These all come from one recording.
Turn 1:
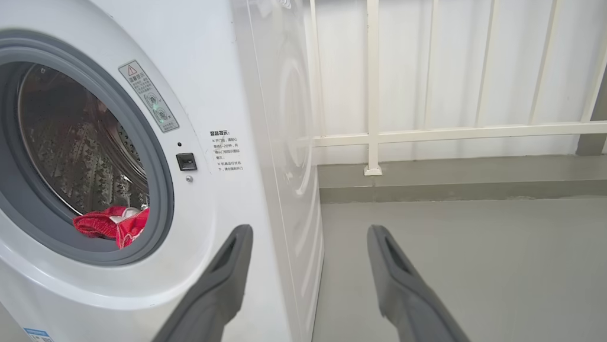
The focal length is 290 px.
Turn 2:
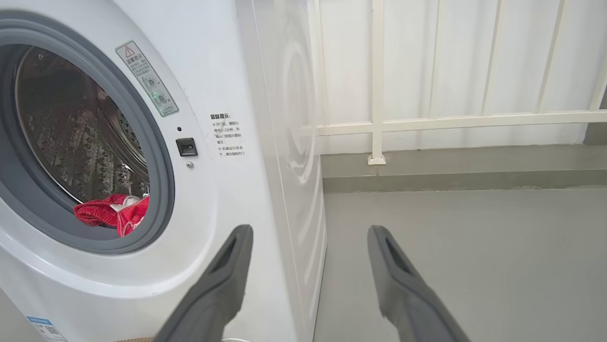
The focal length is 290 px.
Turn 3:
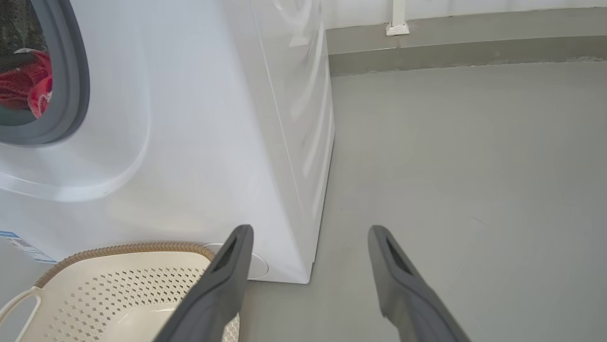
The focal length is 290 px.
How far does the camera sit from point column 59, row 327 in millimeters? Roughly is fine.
about 379 mm
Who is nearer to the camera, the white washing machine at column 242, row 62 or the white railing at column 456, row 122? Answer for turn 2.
the white washing machine
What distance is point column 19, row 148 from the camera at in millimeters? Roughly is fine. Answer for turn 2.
about 439 mm
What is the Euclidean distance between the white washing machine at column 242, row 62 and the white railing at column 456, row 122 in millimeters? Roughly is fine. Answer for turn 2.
about 940 mm
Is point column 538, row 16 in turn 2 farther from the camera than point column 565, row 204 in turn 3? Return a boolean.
true
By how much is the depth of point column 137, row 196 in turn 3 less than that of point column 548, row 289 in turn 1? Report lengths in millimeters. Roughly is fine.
293 mm
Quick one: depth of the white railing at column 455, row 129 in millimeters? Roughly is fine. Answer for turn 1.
about 1015 mm
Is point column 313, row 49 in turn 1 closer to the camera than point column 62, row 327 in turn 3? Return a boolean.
false
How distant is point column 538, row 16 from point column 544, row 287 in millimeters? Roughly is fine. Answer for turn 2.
about 828 mm
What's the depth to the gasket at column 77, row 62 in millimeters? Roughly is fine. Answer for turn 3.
about 233 mm
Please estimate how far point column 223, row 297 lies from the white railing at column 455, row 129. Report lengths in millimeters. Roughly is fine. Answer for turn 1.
about 1105 mm
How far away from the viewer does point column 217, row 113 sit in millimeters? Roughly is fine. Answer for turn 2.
about 291 mm
